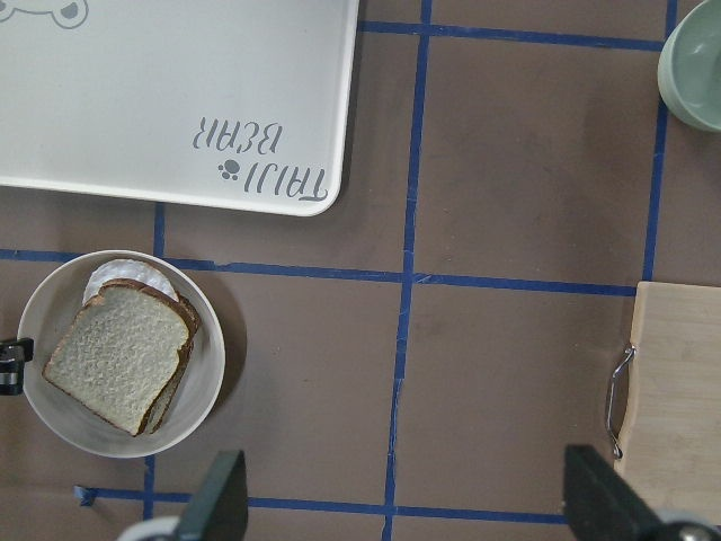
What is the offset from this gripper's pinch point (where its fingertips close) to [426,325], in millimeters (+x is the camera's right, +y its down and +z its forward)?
(51, -4, 354)

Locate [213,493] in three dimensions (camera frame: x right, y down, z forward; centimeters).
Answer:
(-3.4, 5.1, 12.1)

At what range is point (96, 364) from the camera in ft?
1.589

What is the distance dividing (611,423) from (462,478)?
0.158 meters

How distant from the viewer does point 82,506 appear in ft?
1.741

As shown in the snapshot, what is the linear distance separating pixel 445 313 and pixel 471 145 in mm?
164

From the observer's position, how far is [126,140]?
0.499 m

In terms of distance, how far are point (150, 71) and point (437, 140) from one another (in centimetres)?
28.0

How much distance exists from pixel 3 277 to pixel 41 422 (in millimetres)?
149

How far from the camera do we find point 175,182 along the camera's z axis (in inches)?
19.76

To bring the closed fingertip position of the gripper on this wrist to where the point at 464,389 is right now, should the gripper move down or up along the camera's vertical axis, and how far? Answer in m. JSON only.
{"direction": "down", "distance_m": 0.060}

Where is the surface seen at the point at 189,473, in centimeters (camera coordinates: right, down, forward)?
(-17.4, 20.5, 52.7)

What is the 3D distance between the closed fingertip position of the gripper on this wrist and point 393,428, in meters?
0.376

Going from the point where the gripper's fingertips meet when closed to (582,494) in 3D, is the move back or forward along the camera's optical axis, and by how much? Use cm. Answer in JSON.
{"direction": "back", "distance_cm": 2.7}

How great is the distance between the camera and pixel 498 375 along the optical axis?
1.701 ft

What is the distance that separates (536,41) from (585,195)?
15.3 centimetres

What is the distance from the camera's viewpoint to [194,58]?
0.494m

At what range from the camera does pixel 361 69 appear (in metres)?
0.496

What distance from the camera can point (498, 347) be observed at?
517 millimetres

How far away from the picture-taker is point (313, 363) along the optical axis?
51.6cm

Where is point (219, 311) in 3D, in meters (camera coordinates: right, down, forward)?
(-0.141, 0.040, 0.513)

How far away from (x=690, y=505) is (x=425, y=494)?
0.261 metres
